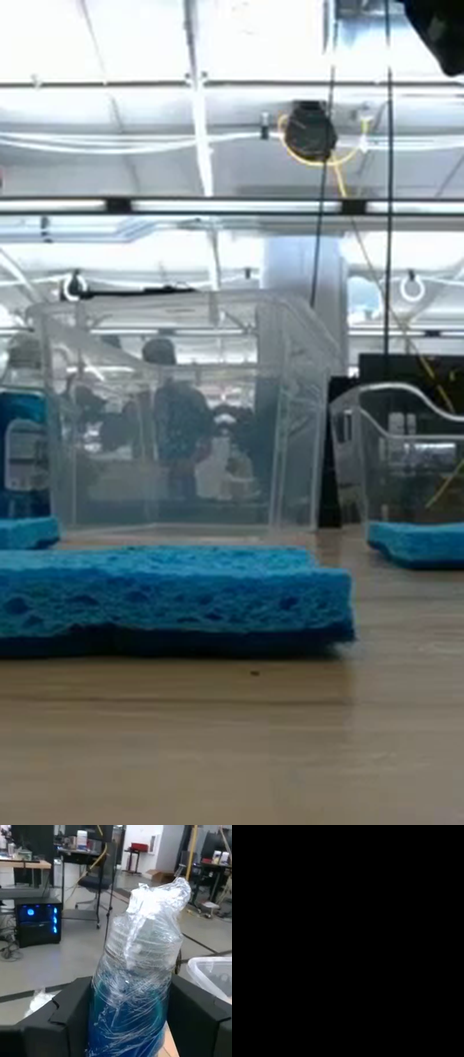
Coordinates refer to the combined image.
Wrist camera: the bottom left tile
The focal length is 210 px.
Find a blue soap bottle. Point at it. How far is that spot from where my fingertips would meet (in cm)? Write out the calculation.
Where the fingertips would meet: pixel (123, 979), depth: about 11.0 cm
Blue soap bottle: pixel (138, 977), depth: about 7.8 cm
Ahead = object depth - fingertip depth = 7.8 - 11.0 = -3.2 cm
Right of the fingertips: about 0.3 cm
Down from the fingertips: about -0.6 cm
Total distance = sqrt(ahead^2 + right^2 + down^2) = sqrt((-3.2)^2 + 0.3^2 + (-0.6)^2) = 3.3 cm
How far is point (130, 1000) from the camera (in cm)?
7.7
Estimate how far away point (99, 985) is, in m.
0.083
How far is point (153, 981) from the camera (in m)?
0.079
